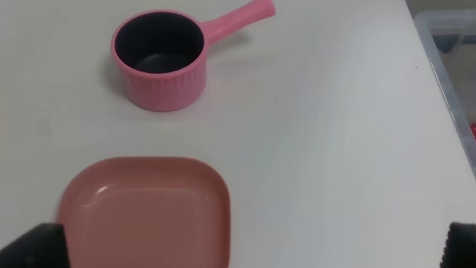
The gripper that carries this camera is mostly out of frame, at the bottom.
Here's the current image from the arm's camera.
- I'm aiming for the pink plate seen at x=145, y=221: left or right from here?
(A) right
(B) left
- (B)
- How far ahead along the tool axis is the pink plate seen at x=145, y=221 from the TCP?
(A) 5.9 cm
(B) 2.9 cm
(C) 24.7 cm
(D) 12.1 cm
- (C)
